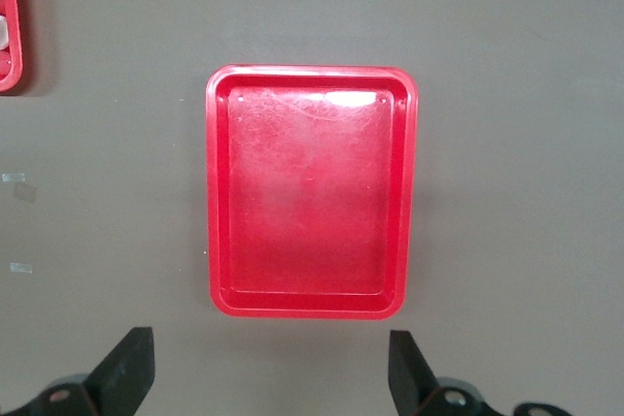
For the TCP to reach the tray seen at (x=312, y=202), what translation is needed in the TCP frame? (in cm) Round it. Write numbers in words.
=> Three centimetres right / zero centimetres up / thirty-nine centimetres forward.
